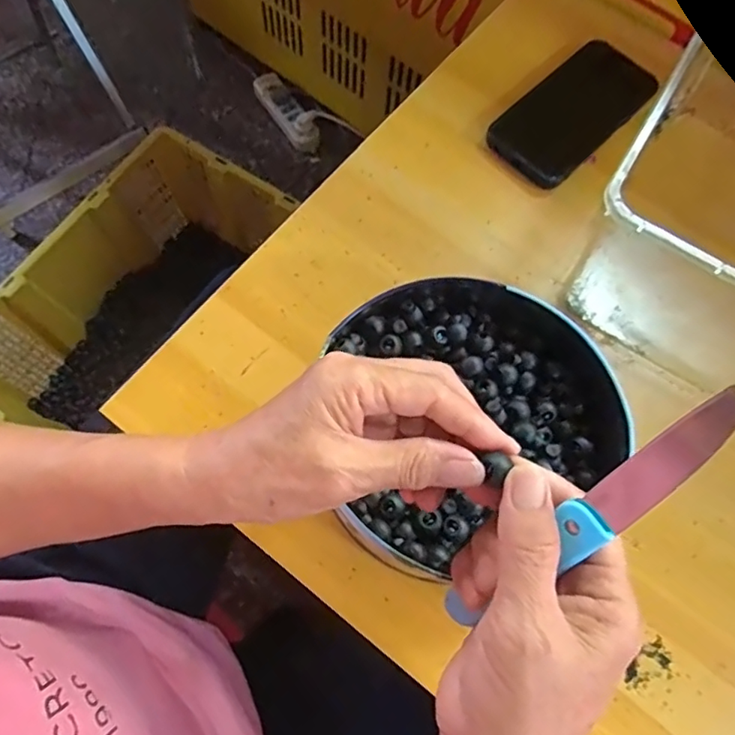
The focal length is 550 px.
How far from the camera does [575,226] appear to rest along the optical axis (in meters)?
0.461

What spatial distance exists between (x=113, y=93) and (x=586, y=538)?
1.169 meters

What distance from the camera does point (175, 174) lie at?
891 millimetres

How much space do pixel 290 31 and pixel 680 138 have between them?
795 mm

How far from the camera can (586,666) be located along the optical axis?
0.685 feet

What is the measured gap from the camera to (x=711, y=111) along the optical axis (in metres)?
0.507

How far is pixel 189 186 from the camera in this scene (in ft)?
3.000

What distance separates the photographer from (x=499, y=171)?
481 mm

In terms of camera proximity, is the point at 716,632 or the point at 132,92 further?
the point at 132,92

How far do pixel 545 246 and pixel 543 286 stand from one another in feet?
0.118

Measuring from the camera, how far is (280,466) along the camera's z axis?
232mm

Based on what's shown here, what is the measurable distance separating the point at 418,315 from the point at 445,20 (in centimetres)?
52.9

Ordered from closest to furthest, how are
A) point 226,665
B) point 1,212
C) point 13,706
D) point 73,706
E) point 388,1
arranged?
point 13,706 < point 73,706 < point 226,665 < point 388,1 < point 1,212

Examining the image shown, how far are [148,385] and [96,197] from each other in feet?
1.655

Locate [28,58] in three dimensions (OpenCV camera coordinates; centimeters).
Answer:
(-67.1, -61.1, 109.6)

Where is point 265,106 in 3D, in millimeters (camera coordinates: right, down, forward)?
(-207, -527, 1118)

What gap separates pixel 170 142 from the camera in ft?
2.766

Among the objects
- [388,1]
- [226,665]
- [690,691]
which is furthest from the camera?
[388,1]

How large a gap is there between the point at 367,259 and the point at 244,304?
0.104 meters

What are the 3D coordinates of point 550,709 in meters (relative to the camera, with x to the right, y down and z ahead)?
(0.067, 0.125, 0.203)

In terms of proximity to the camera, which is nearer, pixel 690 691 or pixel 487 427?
pixel 487 427

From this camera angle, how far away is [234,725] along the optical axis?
39.2 centimetres

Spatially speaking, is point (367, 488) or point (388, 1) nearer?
point (367, 488)
